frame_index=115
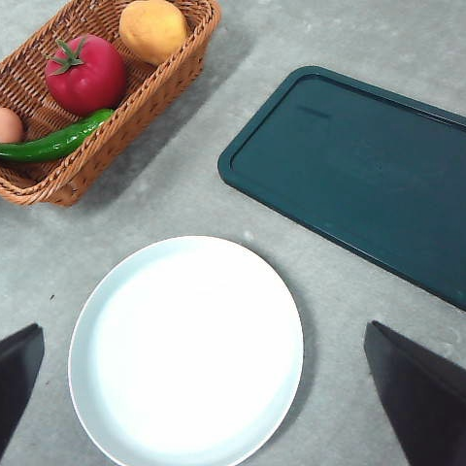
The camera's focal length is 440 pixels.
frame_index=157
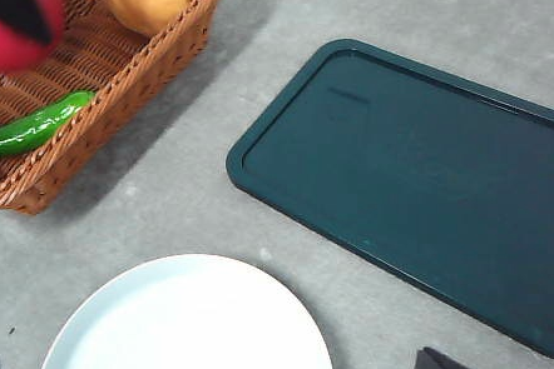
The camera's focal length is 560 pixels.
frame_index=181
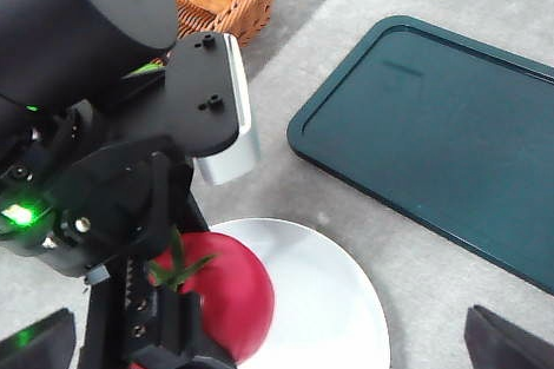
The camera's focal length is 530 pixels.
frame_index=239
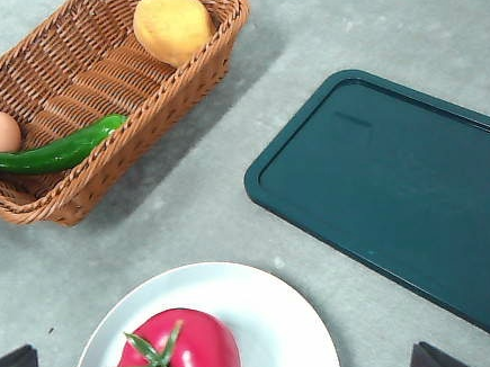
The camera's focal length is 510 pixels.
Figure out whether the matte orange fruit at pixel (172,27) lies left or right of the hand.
Left
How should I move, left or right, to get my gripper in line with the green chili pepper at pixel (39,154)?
Left
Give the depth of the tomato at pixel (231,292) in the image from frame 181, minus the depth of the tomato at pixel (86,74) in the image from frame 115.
-20.1 cm
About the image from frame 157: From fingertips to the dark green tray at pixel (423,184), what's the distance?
Around 31.0 cm
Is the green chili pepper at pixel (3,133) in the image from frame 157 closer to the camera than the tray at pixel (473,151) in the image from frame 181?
No
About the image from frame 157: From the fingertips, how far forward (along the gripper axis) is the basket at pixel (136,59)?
Around 34.2 cm
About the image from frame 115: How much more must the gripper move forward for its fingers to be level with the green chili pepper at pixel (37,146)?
Around 34.9 cm
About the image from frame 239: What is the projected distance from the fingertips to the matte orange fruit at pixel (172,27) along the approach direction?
Around 39.5 cm
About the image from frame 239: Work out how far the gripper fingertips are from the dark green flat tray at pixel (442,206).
Around 31.1 cm
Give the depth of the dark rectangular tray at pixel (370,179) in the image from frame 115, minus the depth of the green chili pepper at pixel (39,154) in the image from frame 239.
-7.1 cm
